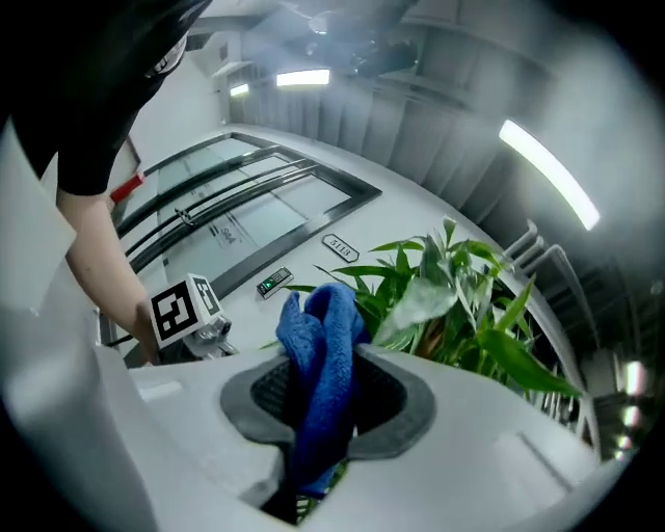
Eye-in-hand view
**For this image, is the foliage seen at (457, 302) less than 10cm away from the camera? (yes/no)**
no

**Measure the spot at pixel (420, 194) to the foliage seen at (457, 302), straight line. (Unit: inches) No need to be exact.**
71in

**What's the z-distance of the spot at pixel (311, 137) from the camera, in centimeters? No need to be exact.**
235cm

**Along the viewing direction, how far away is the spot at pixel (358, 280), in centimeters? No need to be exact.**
44cm

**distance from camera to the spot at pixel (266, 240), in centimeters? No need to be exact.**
103cm

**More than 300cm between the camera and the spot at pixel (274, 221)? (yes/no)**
no

